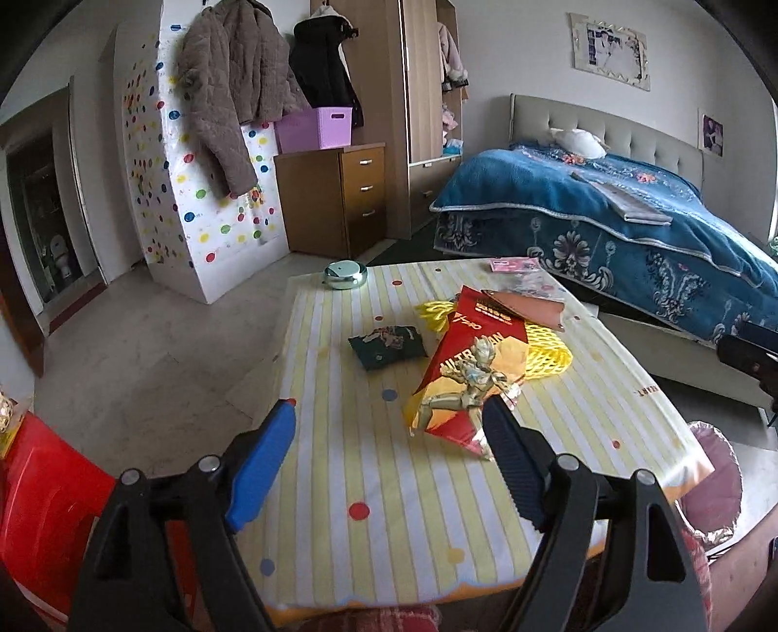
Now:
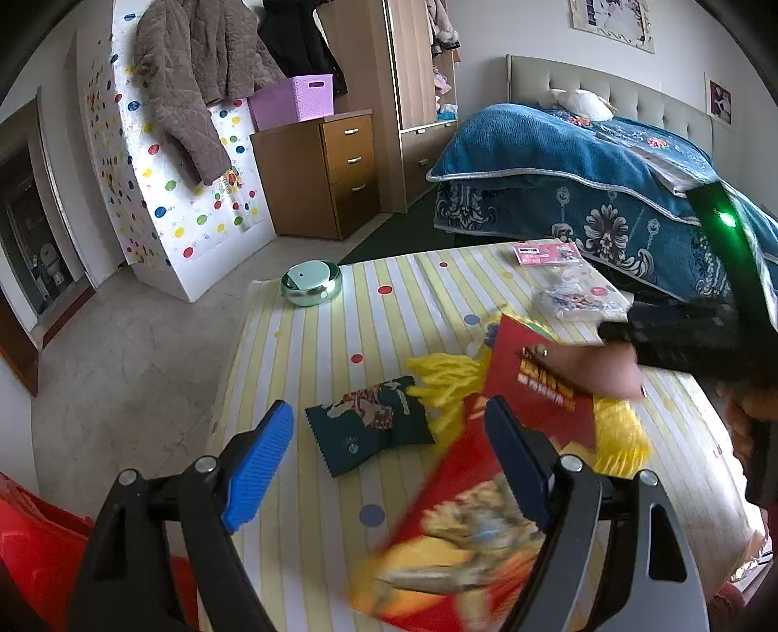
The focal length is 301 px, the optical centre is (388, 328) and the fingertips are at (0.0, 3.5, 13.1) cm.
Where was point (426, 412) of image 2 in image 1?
[423, 340]
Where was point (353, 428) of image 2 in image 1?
[379, 347]
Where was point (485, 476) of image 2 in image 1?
[466, 347]
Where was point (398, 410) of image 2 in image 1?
[406, 338]
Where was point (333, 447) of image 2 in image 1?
[366, 356]
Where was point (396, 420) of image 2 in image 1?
[405, 344]
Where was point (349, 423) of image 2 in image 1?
[376, 345]
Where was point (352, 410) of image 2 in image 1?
[378, 338]
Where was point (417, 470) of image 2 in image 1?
[417, 372]
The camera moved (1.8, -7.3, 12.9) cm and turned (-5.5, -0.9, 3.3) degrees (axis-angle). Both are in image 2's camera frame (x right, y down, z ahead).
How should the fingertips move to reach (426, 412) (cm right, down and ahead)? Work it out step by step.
In image 1: (423, 340)
Lens distortion: small
With the camera's turn undone = (423, 340) rotated by (5.5, 0.9, -3.3) degrees = (428, 309)
Shift in y = 309 - 412 = -103 px
Pixels from centre = 309 - 328 = -19 px
Depth = (focal length · move down - pixels from centre · move ahead) / shift = (301 · (-7.3) - (-19) · 12.9) / (-103) = (-2197.3 - (-245.1)) / (-103) = -1952.2 / (-103) = 19.0 cm
Right of the camera ≈ 2.5 cm
Down from the camera ≈ 5.5 cm
Offset = (right, down, depth) - fingertips = (2.5, 5.5, 19.0) - (0.0, 3.5, 13.1) = (2.5, 2.0, 5.9) cm
If I closed now, would that point be between the fingertips? no
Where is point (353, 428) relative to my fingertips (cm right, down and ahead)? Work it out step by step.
In image 1: (379, 347)
Lens distortion: small
With the camera's turn undone = (379, 347) rotated by (5.5, 0.9, -3.3) degrees = (384, 318)
Shift in y = 318 - 428 = -110 px
Pixels from centre = 318 - 328 = -10 px
Depth = (focal length · move down - pixels from centre · move ahead) / shift = (301 · (-7.3) - (-10) · 12.9) / (-110) = (-2197.3 - (-129)) / (-110) = -2068.3 / (-110) = 18.8 cm
Right of the camera ≈ -2.3 cm
Down from the camera ≈ 6.5 cm
Offset = (right, down, depth) - fingertips = (-2.3, 6.5, 18.8) - (0.0, 3.5, 13.1) = (-2.3, 3.0, 5.7) cm
If I closed now, would that point be between the fingertips? no
